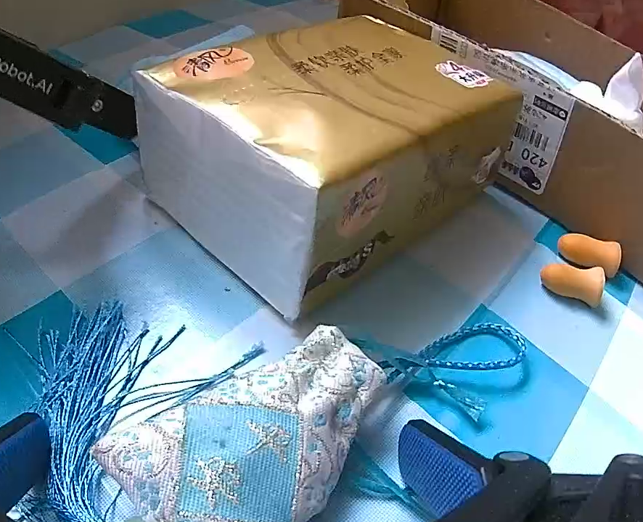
Compare the depth of pixel [371, 147] and pixel [312, 492]. Which is farther? Reply in plain English.
That would be pixel [371, 147].
Is the distance from the camera to pixel [119, 79] smaller than the distance from the camera to pixel [581, 399]?
no
Please report the distance between the lens and pixel [18, 204]. Use mm. Reply in plain English.
That's 211 millimetres.
How far back from the lens is pixel [405, 241] in mm? Reply in plain English.
Roughly 211 millimetres from the viewpoint.
Pixel [476, 324] is how far from the camera in mm? Reply in plain English.
Somewhere near 198 millimetres.
What distance is there between pixel [18, 204] and pixel [371, 147] in mm? Reply in plain English.
It's about 156 millimetres.
I want to know how far pixel [405, 241] is from pixel [119, 79]. Use mm. Reply in plain English.
I'd say 208 millimetres.
What is the distance between pixel [581, 399] and pixel [476, 324], measured point to point in mm? Reply in plain English.
~51 millimetres
